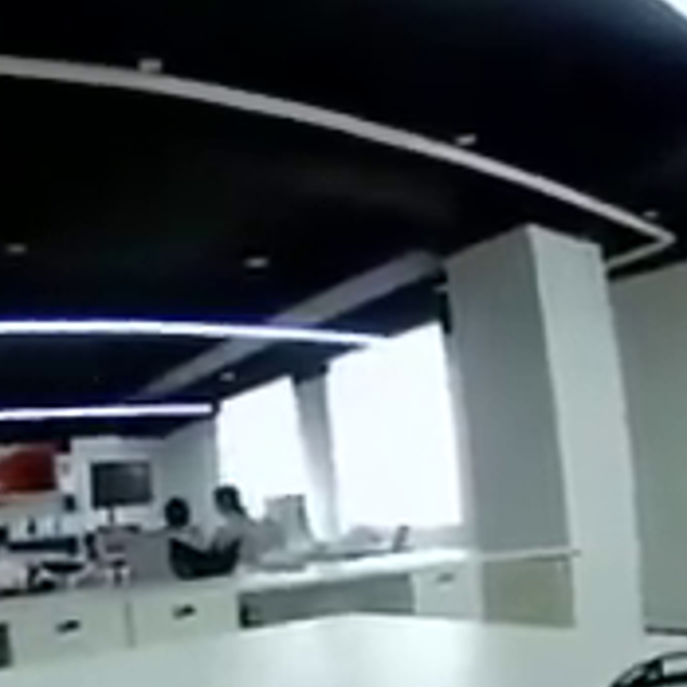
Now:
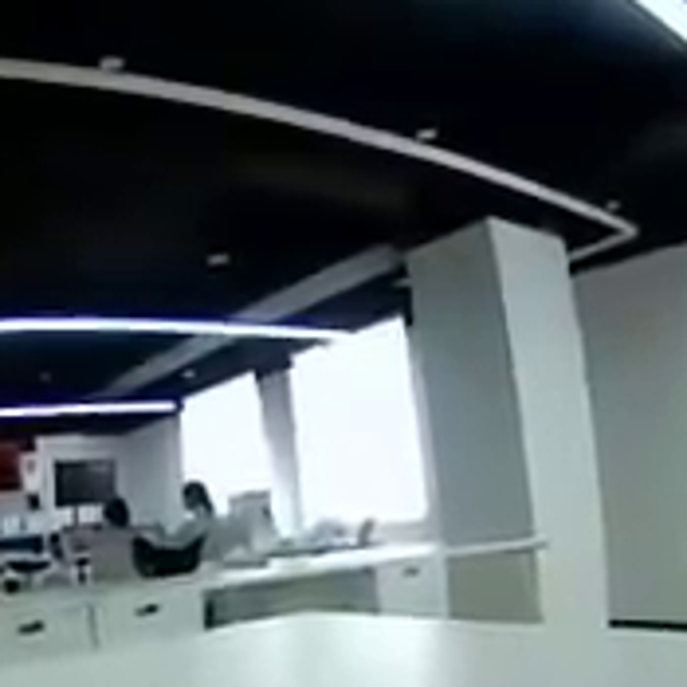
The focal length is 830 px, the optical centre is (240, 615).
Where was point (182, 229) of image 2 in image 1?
[219, 232]
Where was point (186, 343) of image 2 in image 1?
[223, 346]
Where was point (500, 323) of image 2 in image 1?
[538, 330]
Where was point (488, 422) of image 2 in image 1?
[524, 428]
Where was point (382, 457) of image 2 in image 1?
[418, 462]
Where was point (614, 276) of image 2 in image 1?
[652, 284]
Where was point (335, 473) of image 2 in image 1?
[370, 478]
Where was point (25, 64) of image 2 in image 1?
[64, 66]
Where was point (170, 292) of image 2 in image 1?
[208, 295]
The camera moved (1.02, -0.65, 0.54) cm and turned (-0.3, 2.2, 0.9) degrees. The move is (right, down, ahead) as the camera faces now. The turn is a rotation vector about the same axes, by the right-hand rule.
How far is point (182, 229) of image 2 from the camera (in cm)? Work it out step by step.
In image 1: (219, 232)
Lens distortion: too large to triangulate
Estimated depth ≈ 432.8 cm
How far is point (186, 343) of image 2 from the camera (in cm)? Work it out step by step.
In image 1: (223, 346)
Lens distortion: too large to triangulate
Estimated depth ≈ 614.1 cm
